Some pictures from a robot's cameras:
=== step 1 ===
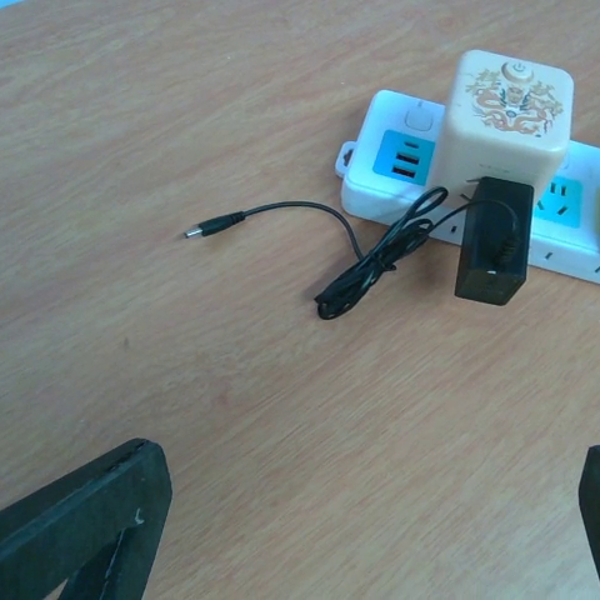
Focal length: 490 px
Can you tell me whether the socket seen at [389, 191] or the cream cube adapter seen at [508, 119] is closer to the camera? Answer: The cream cube adapter
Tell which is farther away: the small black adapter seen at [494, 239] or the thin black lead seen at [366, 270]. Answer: The thin black lead
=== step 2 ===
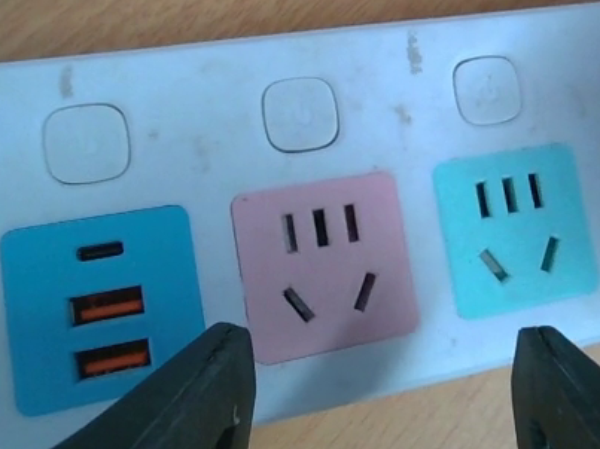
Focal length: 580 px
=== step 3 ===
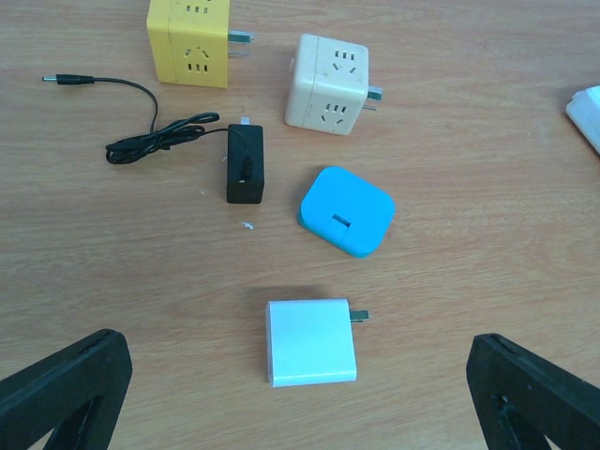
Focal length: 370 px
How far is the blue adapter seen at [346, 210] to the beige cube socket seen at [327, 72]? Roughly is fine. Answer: ~10cm
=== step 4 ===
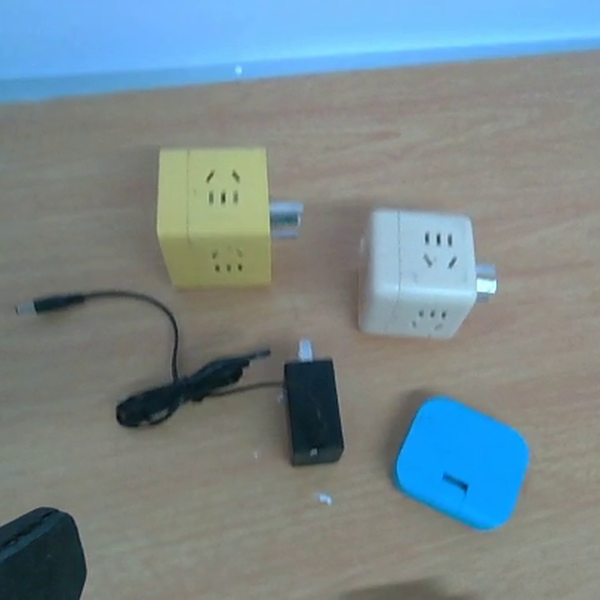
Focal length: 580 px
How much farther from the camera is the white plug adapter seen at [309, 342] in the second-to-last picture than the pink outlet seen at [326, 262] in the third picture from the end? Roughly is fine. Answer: 10cm
